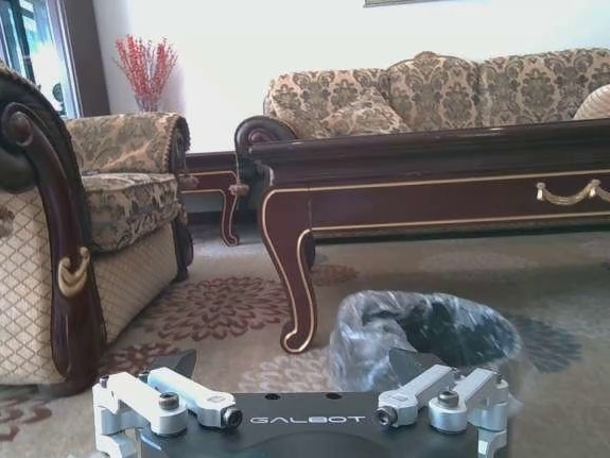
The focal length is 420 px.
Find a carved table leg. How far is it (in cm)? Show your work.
Position in the image: (283, 213)
Edges: (282, 190), (295, 351)
Size in the image = √((295 - 282)² + (351 - 190)²) = 162 px
Actual size ≈ 40.2 cm
Distance from the camera = focal length · actual size / size in the image = 420 · 40.2 / 162 = 104.2 cm
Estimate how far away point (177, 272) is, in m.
1.65
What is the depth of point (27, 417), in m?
0.86
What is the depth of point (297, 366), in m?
0.99
